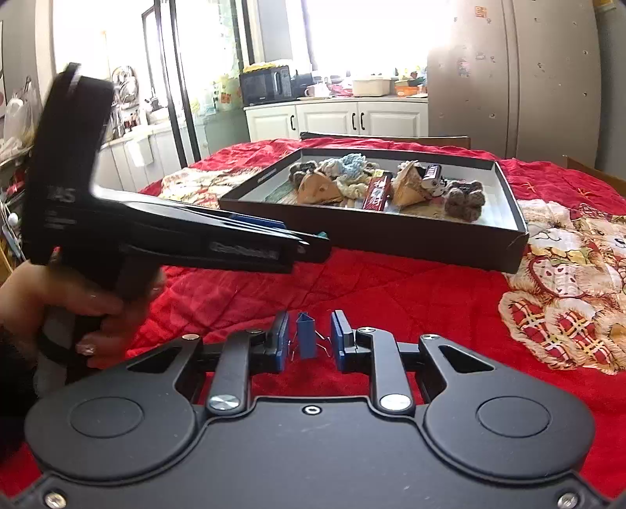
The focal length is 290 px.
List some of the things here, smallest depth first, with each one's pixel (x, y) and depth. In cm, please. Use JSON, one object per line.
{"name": "black shallow box", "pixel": [498, 240], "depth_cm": 20.5}
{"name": "brown knitted toy", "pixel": [465, 201], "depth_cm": 28.2}
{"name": "red snack wrapper", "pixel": [379, 186], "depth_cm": 33.2}
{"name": "light blue crochet toy", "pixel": [351, 166], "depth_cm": 37.7}
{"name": "wooden chair", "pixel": [464, 142], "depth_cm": 57.7}
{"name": "white cabinet", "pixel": [387, 118], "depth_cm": 164.1}
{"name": "white plastic container", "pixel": [373, 86], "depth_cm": 166.3}
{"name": "white cabinet", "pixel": [338, 118], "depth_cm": 178.5}
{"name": "white mug", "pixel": [318, 89], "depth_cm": 184.7}
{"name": "black microwave", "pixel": [273, 84], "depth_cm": 185.9}
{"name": "white cabinet", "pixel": [272, 122], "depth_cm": 201.9}
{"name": "white cabinet", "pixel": [169, 161], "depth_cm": 247.4}
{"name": "white cabinet", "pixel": [106, 175], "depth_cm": 296.1}
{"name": "white cabinet", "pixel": [125, 174], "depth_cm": 303.8}

